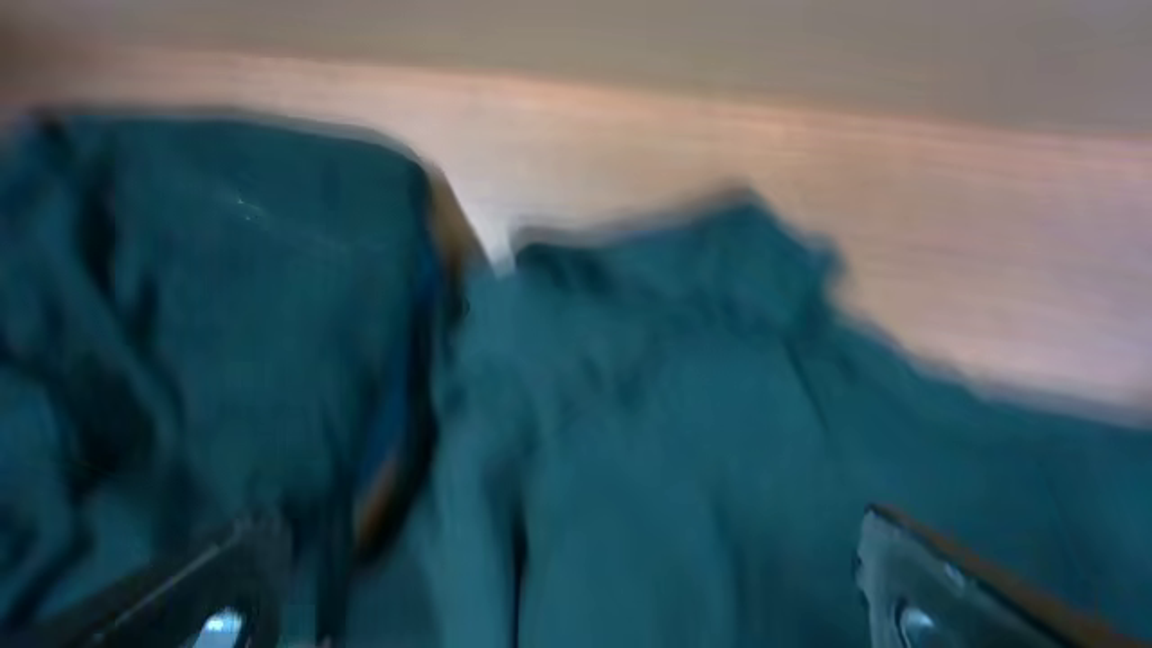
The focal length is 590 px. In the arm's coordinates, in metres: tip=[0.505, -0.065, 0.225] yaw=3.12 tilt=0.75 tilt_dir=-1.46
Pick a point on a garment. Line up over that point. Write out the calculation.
Garment: pixel (686, 420)
Where the gripper would land: (622, 508)
Gap right in the picture ≈ 0.035 m
Gap up in the picture ≈ 0.046 m
Picture right, in the arm's axes = (cos(yaw), sin(yaw)) = (cos(3.12), sin(3.12)) = (-1.000, 0.022)
Picture up, in the arm's axes = (-sin(yaw), cos(yaw)) = (-0.022, -1.000)
Move = gap right × picture right + gap up × picture up = 0.035 × (-1.000, 0.022) + 0.046 × (-0.022, -1.000) = (-0.036, -0.045) m
Goal = tip + move = (0.505, -0.065) + (-0.036, -0.045) = (0.469, -0.110) m
Distance to move = √((-0.036)² + (-0.045)²) = 0.058 m
Lined up already (within 0.02 m)? 0.058 ≥ 0.02, so no
